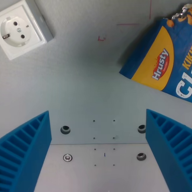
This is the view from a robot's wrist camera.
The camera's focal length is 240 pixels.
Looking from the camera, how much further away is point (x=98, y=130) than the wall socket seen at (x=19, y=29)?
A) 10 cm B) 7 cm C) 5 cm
A)

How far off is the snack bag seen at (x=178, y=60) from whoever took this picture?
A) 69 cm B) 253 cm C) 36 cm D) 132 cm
C)

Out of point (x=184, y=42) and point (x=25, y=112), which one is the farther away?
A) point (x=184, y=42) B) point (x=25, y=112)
B)

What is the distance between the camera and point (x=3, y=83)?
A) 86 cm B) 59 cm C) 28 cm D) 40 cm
D)

